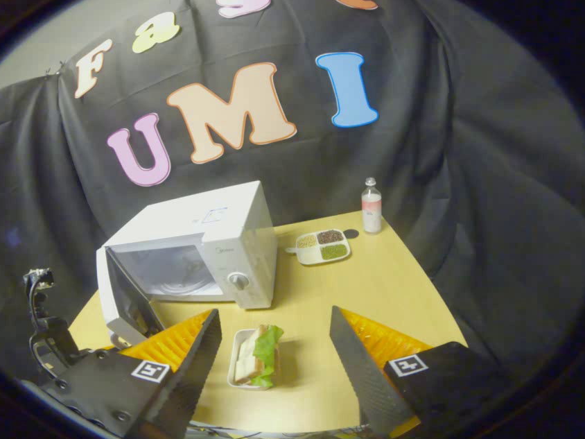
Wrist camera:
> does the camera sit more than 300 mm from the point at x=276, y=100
yes
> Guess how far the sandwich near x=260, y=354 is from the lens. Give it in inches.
roughly 11.2 in
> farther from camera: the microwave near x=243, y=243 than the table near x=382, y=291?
no
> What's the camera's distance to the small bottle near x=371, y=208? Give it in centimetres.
roughly 61.7 cm
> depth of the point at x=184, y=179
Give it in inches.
roughly 28.2 in
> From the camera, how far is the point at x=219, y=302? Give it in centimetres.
roughly 53.7 cm
